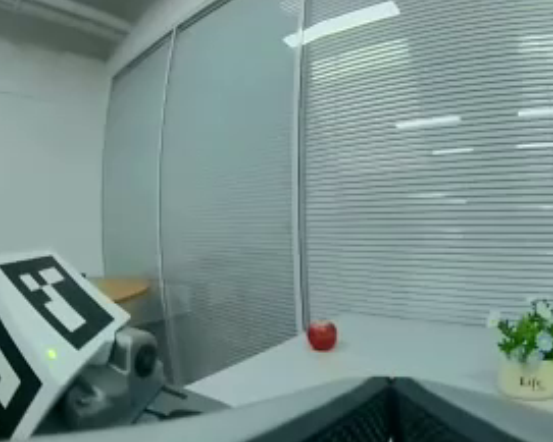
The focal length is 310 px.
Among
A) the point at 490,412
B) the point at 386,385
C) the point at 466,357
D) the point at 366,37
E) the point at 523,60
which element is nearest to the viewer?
the point at 490,412

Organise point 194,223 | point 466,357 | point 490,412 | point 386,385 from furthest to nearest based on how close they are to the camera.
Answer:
point 194,223, point 466,357, point 386,385, point 490,412

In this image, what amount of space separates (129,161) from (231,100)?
1.229 m

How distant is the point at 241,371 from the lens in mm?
723

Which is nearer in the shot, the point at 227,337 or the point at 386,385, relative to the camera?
the point at 386,385

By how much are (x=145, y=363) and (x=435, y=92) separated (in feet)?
3.511

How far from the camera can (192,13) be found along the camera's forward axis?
1.929 meters

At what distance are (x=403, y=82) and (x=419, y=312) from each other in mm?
826

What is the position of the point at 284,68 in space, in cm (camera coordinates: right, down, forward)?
(0.5, -69.3, 136.5)

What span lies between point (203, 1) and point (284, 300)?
1920 mm

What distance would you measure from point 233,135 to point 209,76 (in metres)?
0.473

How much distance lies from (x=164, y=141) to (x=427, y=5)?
5.622 ft

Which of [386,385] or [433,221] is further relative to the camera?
[433,221]

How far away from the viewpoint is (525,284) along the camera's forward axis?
697 millimetres

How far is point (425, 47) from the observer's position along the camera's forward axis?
3.014ft

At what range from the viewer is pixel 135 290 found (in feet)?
5.642

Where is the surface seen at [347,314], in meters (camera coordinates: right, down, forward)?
(0.248, 0.349, 1.092)

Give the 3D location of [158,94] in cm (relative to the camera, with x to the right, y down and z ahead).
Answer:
(-85.9, -86.0, 217.5)

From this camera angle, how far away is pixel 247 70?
153.5 cm

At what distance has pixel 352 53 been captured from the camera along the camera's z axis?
112.7cm

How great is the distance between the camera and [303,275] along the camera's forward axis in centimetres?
126.6

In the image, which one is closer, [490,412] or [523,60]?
[490,412]

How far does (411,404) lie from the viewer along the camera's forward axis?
8.3cm
